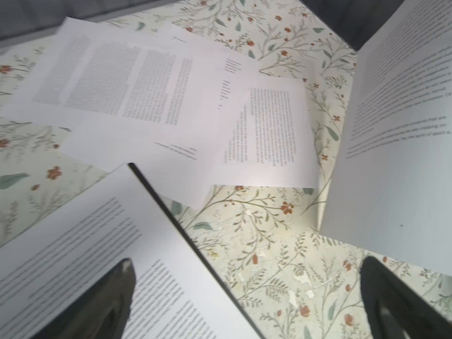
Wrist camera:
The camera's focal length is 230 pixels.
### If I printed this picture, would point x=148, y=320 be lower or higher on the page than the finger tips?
Lower

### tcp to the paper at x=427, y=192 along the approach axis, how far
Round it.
8 centimeters

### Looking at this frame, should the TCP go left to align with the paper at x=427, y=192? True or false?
False

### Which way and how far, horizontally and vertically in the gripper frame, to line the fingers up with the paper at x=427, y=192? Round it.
Right by 15 centimeters / down by 3 centimeters

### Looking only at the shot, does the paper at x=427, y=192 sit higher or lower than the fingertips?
Higher

